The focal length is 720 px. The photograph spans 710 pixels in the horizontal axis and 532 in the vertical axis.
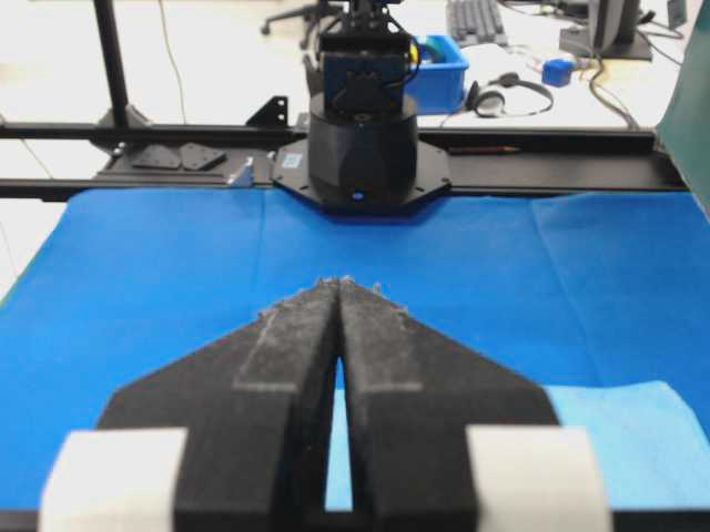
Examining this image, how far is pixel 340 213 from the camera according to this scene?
2.591 ft

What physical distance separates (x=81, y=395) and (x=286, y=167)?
1.317 feet

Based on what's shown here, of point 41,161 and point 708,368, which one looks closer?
point 708,368

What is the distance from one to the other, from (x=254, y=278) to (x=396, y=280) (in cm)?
13.5

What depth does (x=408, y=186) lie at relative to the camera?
2.652ft

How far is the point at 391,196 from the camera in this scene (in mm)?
791

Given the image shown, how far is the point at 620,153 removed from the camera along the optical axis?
95.4 centimetres

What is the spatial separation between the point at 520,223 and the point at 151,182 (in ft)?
1.432

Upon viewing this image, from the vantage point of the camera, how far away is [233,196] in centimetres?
83.5

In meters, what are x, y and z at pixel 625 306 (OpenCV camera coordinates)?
(0.248, 0.027, 0.651)

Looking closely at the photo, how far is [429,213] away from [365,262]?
129 millimetres

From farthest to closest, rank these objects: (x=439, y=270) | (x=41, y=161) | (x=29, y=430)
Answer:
(x=41, y=161) → (x=439, y=270) → (x=29, y=430)

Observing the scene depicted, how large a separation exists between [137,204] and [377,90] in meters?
0.303

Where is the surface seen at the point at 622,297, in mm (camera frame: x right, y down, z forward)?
(250, 19, 663)

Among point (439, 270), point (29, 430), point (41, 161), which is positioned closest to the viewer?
point (29, 430)

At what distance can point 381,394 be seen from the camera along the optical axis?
0.273 feet

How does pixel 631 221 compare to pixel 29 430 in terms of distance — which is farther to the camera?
pixel 631 221

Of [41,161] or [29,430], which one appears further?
[41,161]

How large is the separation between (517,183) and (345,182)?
0.730 feet

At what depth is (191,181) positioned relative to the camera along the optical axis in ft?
2.856

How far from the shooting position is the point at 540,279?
0.688m

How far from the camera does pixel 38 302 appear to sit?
25.70 inches

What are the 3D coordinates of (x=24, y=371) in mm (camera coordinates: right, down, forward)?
(-257, 76, 570)
